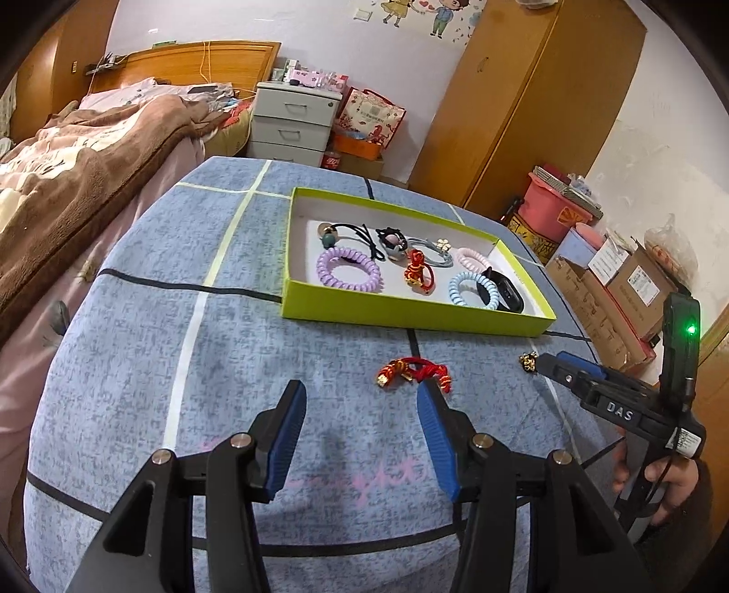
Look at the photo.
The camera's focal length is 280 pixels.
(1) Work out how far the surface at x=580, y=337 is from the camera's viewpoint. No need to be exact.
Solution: 12 in.
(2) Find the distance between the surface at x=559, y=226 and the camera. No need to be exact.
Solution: 36 in.
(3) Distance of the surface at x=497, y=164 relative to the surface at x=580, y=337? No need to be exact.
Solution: 36 in.
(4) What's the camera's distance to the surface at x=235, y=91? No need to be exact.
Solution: 42 in.
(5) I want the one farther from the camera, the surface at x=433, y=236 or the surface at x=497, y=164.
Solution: The surface at x=497, y=164.
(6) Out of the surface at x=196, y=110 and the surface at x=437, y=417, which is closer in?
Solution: The surface at x=437, y=417.
